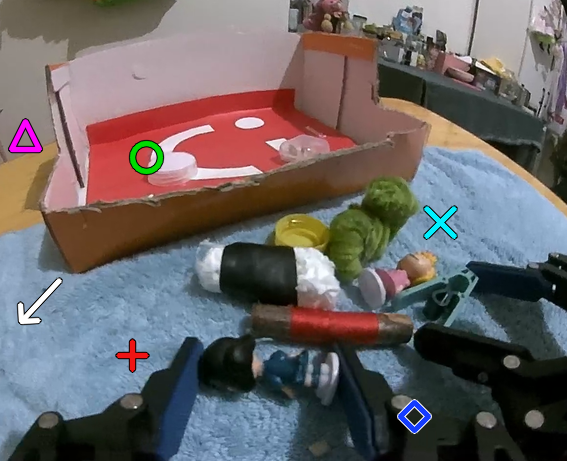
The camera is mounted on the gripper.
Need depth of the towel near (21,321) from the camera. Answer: Its depth is about 4.3 inches.
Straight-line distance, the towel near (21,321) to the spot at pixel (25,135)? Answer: roughly 47.5 inches
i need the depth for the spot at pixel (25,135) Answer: 32.2 inches.
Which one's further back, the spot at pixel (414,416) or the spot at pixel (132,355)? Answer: It would be the spot at pixel (132,355).
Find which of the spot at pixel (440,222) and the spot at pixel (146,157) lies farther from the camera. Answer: I think the spot at pixel (146,157).
